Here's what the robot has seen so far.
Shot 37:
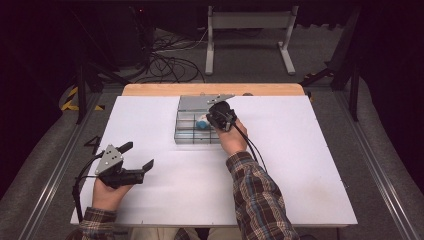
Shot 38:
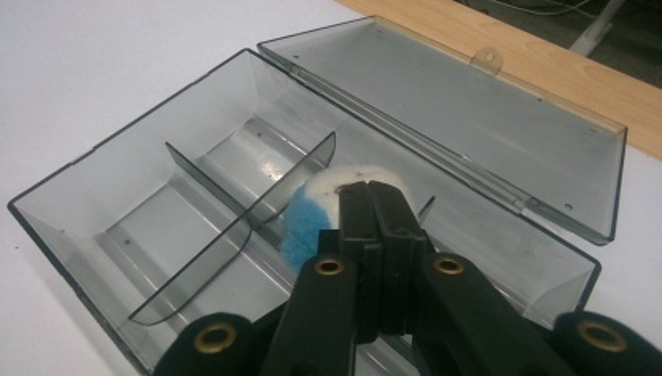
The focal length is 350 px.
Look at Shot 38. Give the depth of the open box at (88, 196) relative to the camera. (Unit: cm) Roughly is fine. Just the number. 15
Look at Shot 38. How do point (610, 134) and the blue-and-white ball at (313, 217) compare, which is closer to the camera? blue-and-white ball at (313, 217)
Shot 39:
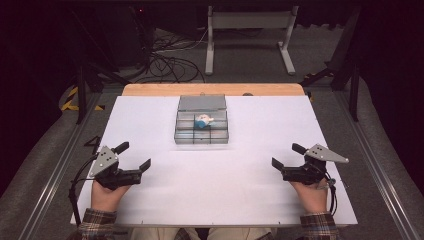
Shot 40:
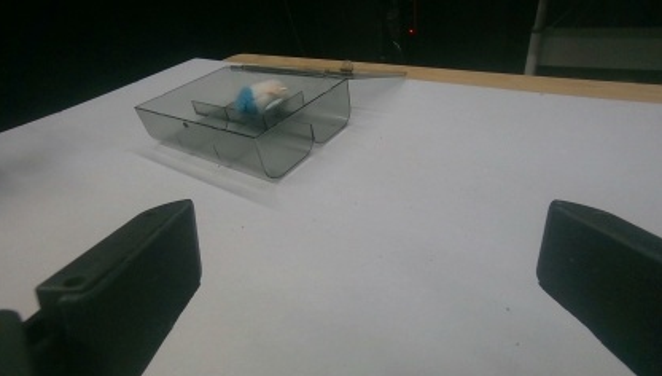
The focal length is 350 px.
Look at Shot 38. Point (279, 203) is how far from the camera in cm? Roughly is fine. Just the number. 16
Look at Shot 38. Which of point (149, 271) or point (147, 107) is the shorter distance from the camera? point (149, 271)
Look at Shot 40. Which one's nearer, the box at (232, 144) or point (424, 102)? box at (232, 144)
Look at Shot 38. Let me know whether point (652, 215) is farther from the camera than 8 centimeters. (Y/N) Y.
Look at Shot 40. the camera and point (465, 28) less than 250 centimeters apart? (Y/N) Y.
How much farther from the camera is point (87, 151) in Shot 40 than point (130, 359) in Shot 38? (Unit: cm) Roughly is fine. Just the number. 28
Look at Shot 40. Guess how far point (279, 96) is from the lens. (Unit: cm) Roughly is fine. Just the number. 33
